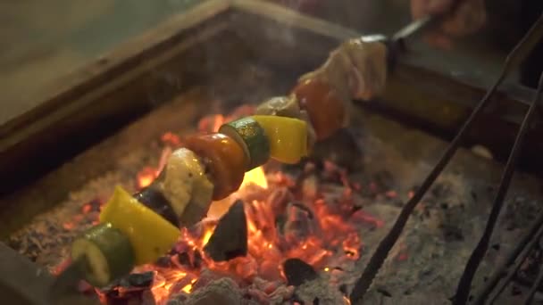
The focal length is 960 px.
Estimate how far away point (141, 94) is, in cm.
90.1
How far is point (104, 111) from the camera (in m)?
0.866
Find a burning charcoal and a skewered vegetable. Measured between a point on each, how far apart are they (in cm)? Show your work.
Burning charcoal: at (229, 235), depth ≈ 75.1 cm
Skewered vegetable: at (229, 162), depth ≈ 65.7 cm
Difference in the image plane ≈ 5.8 cm
Depth difference = 75.1 - 65.7 = 9.4 cm
Total distance = √(difference in the image plane² + depth difference²) = √(5.8² + 9.4²) = 11.0 cm
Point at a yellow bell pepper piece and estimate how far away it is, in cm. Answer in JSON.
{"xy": [139, 226], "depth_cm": 60.6}
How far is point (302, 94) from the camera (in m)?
0.759
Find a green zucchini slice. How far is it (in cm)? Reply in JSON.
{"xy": [104, 254], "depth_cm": 59.6}
